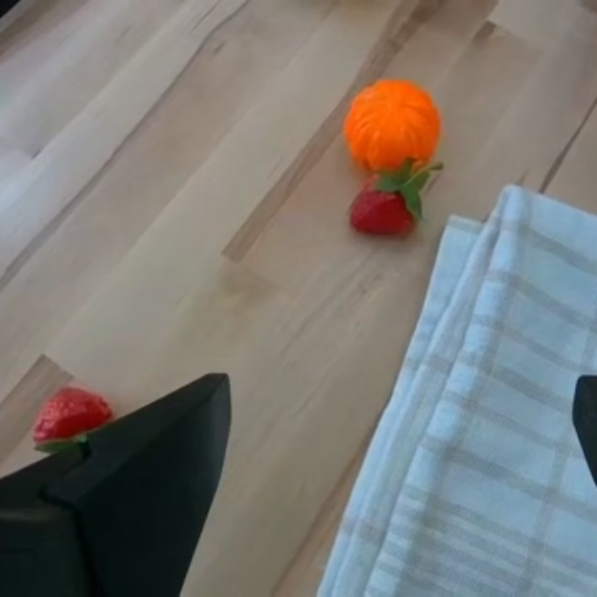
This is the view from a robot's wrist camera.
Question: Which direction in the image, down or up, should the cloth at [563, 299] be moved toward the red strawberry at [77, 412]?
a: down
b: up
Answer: a

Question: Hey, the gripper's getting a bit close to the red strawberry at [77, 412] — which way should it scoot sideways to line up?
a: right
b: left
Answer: b

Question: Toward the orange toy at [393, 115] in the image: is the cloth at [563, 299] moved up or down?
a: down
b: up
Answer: b

